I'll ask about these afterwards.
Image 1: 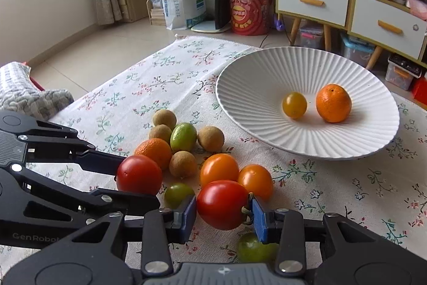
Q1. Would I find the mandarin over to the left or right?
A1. Right.

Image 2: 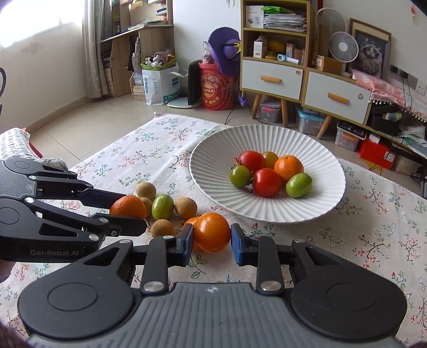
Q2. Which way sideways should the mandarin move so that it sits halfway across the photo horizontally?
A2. Left.

